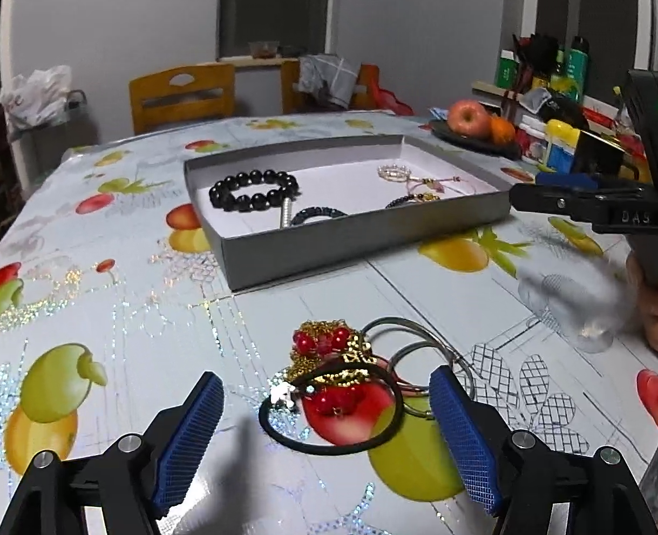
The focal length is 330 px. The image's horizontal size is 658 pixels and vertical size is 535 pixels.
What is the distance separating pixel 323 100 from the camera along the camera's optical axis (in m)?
1.24

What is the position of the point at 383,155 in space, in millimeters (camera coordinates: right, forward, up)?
(73, 428, 152)

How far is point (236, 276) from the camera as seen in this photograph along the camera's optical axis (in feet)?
0.64

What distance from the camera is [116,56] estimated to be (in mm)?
908

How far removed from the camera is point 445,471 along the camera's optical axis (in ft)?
0.37

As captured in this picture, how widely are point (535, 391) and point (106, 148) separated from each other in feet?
2.40

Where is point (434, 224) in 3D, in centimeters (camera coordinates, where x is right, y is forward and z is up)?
(8.5, 25.9, 3.5)

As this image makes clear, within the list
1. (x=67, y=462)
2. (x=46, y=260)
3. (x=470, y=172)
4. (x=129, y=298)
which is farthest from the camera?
(x=470, y=172)

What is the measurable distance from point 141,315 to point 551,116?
81.4 centimetres

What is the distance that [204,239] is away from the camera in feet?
0.83

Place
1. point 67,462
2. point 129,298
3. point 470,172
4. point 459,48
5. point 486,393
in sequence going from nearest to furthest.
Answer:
point 67,462
point 486,393
point 129,298
point 470,172
point 459,48

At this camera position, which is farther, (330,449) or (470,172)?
(470,172)

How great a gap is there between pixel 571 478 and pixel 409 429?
0.265 ft

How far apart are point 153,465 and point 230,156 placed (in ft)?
1.06

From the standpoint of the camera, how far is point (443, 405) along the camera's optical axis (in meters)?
0.10

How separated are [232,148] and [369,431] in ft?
1.50

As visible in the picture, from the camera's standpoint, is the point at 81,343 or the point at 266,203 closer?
the point at 81,343

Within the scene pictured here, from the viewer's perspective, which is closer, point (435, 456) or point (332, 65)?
point (435, 456)

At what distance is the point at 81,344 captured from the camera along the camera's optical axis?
0.503 feet

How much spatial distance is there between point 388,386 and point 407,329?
45mm

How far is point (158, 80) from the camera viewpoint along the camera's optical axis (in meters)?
0.99

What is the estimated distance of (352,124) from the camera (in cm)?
64.8

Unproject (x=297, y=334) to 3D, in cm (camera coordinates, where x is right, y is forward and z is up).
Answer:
(-1.6, 16.4, -3.3)
